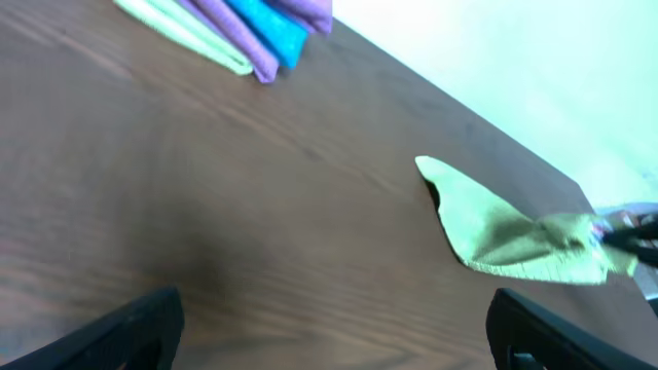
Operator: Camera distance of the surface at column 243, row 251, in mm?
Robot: About 254 millimetres.
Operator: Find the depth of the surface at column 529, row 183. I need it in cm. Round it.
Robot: Depth: 72 centimetres.
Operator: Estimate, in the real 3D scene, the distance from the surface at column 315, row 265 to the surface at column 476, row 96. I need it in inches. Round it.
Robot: Best guess: 26 inches.
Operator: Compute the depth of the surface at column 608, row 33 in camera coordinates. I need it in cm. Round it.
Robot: 67 centimetres, roughly.
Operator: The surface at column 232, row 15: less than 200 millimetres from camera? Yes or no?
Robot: No.
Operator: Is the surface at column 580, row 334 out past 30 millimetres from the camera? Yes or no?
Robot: Yes.
